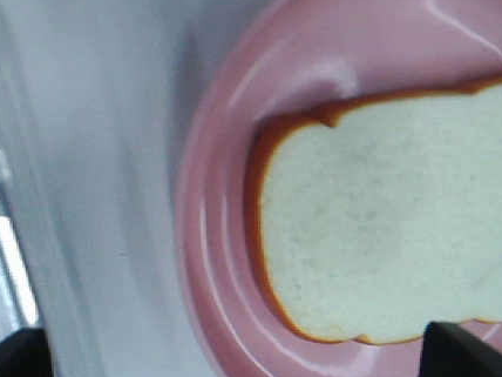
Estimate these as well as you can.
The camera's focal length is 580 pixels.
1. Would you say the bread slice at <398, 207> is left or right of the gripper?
Right, I think.
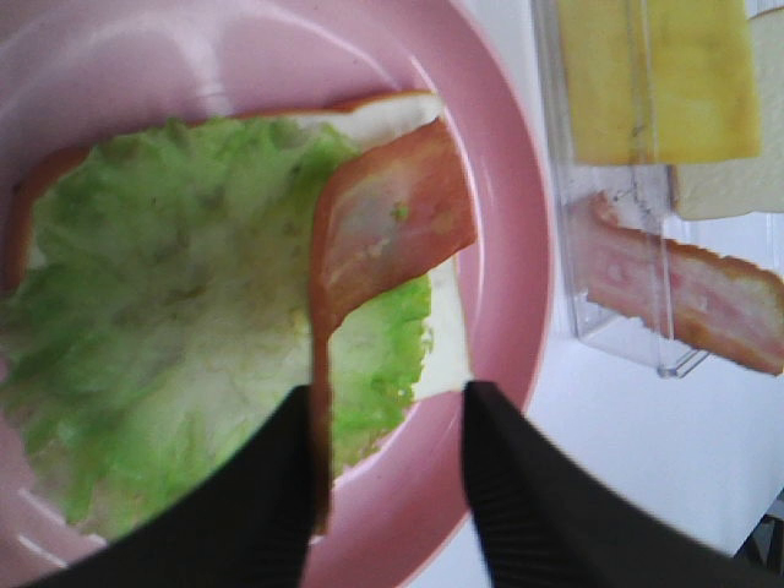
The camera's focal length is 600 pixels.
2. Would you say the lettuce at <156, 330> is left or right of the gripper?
Left, I think.
